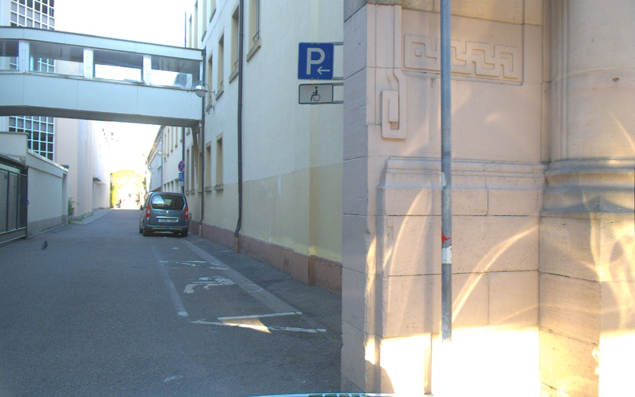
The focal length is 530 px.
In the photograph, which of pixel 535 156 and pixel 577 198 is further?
pixel 535 156

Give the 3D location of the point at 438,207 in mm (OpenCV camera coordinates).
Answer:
(718, 71, 3304)

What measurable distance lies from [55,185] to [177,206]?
7.52 metres

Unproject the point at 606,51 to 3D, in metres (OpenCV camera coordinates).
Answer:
(1.78, -0.86, 3.35)

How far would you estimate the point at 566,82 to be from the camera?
3.55 metres

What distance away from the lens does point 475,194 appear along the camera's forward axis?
11.1ft

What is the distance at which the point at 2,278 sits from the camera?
8314 mm

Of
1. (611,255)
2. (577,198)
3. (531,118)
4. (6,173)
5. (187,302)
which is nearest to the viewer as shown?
(611,255)

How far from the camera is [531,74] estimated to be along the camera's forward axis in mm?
3668

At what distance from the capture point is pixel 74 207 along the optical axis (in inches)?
1251

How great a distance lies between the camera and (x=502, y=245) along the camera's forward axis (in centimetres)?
346

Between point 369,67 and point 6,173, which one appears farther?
point 6,173

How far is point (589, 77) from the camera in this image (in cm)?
342

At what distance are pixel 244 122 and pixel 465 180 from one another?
1087cm

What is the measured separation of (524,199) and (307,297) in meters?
3.92

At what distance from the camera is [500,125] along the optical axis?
358cm

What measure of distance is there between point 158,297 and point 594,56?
18.6 ft

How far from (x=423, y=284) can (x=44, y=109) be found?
20.5m

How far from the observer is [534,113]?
12.1 feet

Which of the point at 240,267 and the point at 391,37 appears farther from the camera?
the point at 240,267

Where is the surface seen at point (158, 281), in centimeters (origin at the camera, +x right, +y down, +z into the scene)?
(-255, 128, 832)

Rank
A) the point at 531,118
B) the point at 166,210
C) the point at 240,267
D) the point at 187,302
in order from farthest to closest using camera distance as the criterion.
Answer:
the point at 166,210, the point at 240,267, the point at 187,302, the point at 531,118

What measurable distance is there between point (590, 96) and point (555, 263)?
1.04 m
